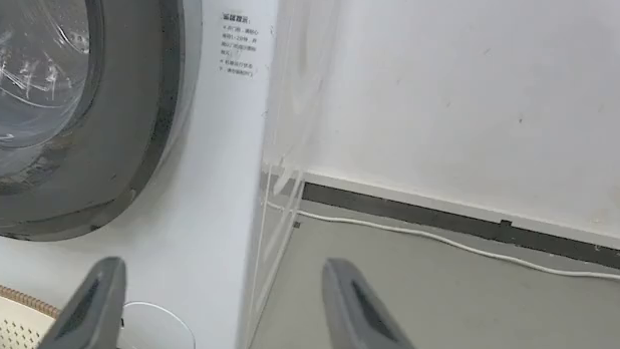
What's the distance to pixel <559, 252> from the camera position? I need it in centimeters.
Roughly 104.8 centimetres.

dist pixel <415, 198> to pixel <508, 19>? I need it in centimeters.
Close to 34.5 centimetres.

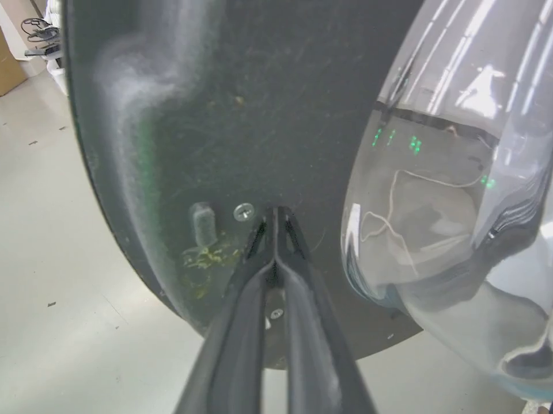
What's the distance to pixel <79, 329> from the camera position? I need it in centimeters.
Roughly 70.1 centimetres.

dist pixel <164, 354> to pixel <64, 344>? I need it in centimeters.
Close to 26.3 centimetres.

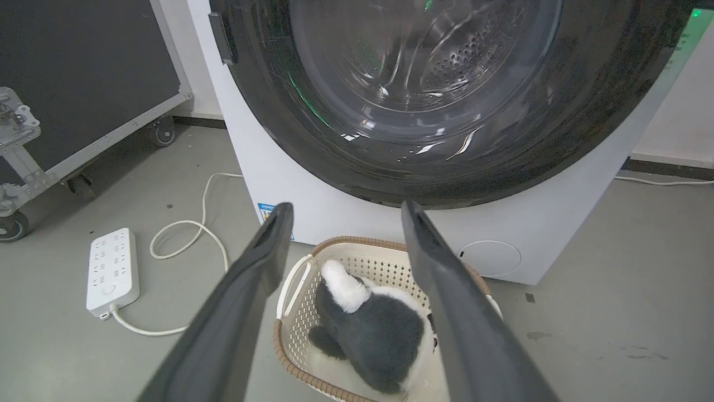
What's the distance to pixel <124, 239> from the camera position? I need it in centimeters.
Roughly 69.1 centimetres.

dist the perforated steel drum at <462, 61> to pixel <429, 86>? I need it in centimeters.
Close to 5.3 centimetres.

